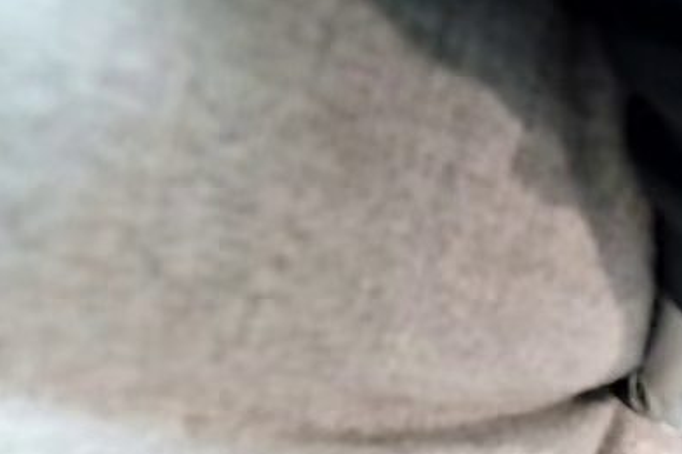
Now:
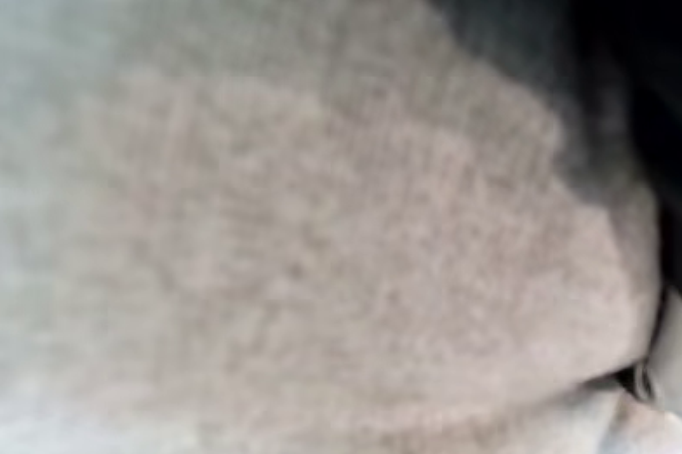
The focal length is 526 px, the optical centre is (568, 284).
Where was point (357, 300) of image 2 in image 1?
moved
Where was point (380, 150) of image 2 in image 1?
moved
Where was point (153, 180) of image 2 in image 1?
moved
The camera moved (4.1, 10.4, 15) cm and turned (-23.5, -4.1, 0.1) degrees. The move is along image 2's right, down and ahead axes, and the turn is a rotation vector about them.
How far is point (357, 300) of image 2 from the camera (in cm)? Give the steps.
Match in image 1: it moved, so can't triangulate
Depth by eye ≈ 6.1 cm
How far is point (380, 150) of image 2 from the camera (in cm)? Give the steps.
Match in image 1: it moved, so can't triangulate
Depth by eye ≈ 5.7 cm
